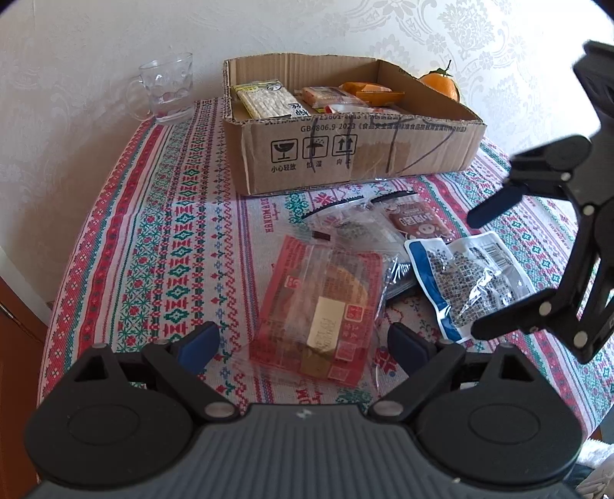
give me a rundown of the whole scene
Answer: A table with a patterned cloth holds several snack-like packets, with an open cardboard box of more packets behind them. A clear glass mug sits at the back left, and a round orange object is behind the box on the right. Black gripper parts show along the bottom, and another black robotic gripper reaches in from the right.
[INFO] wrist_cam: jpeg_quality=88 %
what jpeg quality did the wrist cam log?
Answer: The wrist cam logged a JPEG quality of 88 %.
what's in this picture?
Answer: Black robot grippers at a cloth-covered table with plastic-wrapped packets, a cardboard box and a glass mug.
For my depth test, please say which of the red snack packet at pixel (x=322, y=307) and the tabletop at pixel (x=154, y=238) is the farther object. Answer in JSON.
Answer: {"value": "tabletop"}
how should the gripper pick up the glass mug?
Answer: Gently, with low grip force.
